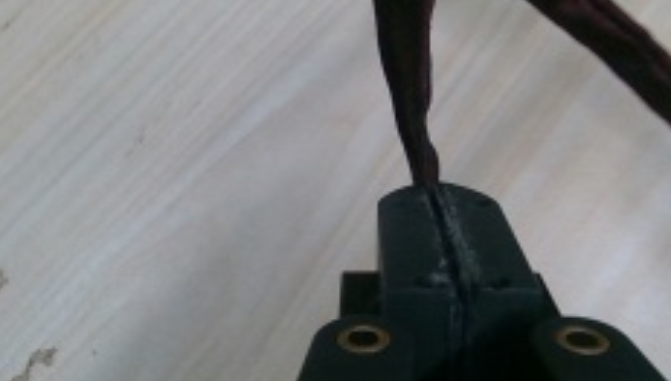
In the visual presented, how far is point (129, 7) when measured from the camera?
8.12 inches

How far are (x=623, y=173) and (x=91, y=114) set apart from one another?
0.541ft

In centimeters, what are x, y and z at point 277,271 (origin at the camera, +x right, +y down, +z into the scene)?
(-1.7, 2.4, 18.5)

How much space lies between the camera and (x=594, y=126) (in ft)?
0.640

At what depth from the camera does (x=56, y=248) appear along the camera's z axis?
0.188 meters

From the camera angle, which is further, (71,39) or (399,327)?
(71,39)

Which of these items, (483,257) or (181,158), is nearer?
(483,257)

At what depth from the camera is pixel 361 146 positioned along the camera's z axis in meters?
0.194

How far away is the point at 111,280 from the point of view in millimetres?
185

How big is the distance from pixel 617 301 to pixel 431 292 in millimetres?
123

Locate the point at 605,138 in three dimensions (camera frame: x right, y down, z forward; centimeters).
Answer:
(8.6, -1.7, 19.4)

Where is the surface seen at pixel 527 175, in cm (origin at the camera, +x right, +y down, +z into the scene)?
(5.9, -0.4, 19.2)

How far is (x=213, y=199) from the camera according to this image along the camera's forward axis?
0.626 feet

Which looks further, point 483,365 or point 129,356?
point 129,356

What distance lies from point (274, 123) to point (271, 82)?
0.53 inches

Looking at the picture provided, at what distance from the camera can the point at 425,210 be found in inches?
4.62

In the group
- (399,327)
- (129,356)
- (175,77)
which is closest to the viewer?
(399,327)

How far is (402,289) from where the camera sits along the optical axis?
0.084m

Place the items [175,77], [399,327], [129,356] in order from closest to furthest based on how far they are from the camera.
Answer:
[399,327], [129,356], [175,77]

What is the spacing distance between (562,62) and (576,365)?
153 mm

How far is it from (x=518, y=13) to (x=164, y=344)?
0.495 ft

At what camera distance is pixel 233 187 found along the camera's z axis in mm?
191

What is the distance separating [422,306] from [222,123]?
127mm
